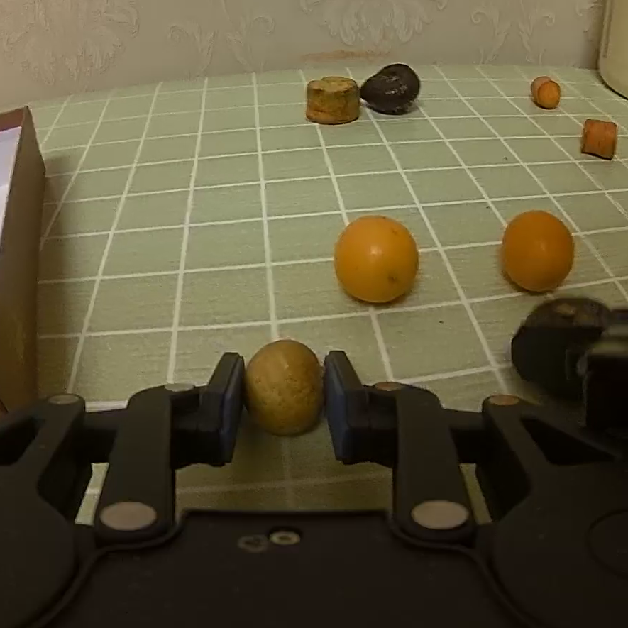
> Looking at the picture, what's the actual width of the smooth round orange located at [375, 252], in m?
0.031 m.
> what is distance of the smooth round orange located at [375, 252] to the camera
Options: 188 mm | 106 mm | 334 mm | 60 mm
188 mm
